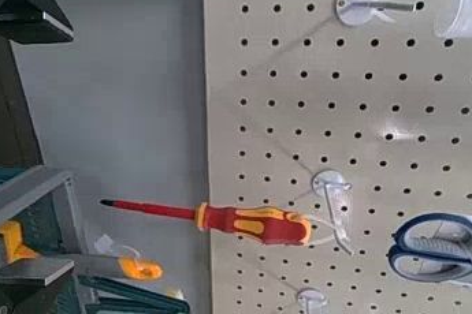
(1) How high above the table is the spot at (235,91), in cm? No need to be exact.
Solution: 3
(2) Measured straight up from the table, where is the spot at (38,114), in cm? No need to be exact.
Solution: 0
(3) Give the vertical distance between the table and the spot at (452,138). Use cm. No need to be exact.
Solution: 3
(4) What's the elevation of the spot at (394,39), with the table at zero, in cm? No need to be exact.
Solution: 3
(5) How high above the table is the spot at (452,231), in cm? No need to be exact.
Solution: 11
